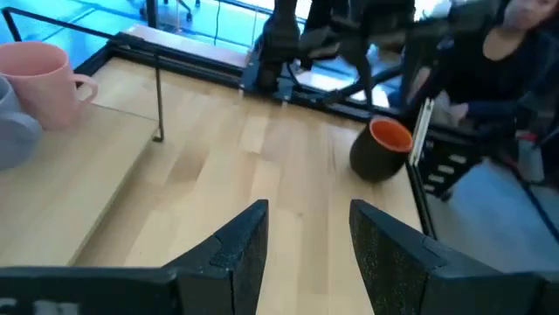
Q: Can you tell how far the spot at (141, 29) is from the camera?
1: 1555 millimetres
2: 753 millimetres
A: 2
Q: Between the red mug seen at (382, 149) and the pink mug seen at (43, 80), how far is it?
1: 521 millimetres
2: 911 millimetres
3: 170 millimetres
4: 298 millimetres
A: 1
Q: How far away does the red mug seen at (382, 149) sit from the point where this was shot?
1: 509 millimetres
2: 782 millimetres
A: 1
Q: Please compare the spot at (113, 263) and the spot at (148, 96) and say which is nearer to the camera.
1: the spot at (113, 263)
2: the spot at (148, 96)
A: 1
Q: Quick one: depth of the pink mug seen at (43, 80)?
1: 368 millimetres
2: 537 millimetres
3: 784 millimetres
A: 1
